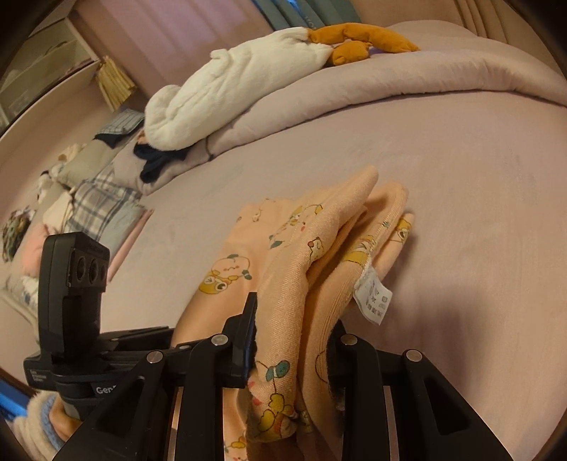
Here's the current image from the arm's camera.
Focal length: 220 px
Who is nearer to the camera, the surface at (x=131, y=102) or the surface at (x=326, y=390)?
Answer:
surface at (x=326, y=390)
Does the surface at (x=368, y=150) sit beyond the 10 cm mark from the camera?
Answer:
Yes
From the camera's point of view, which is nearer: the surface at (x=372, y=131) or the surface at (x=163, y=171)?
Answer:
surface at (x=372, y=131)
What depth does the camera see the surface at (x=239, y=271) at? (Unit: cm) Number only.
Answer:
15.4
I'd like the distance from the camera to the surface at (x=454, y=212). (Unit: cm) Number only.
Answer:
11.1
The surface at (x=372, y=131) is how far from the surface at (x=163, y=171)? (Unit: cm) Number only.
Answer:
59.3
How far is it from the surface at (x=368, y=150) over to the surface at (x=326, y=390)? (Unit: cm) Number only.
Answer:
21.0
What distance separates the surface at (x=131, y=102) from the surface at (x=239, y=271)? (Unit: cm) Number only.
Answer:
132.1
